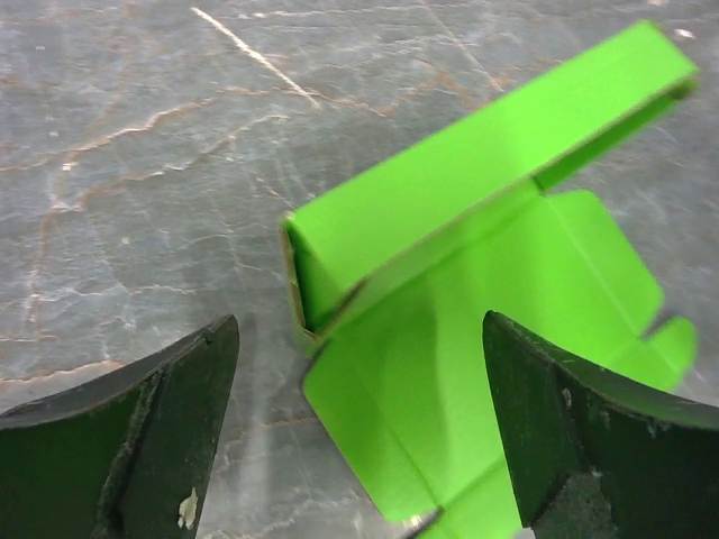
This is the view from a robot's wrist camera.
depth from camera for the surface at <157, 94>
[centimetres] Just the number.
18.0

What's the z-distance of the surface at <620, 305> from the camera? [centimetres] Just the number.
20.0

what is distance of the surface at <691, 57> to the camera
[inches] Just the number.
9.4

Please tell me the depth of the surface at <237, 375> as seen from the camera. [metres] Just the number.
0.166

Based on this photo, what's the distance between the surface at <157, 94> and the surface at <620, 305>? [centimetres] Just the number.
22.2

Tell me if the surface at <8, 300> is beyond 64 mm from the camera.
Yes

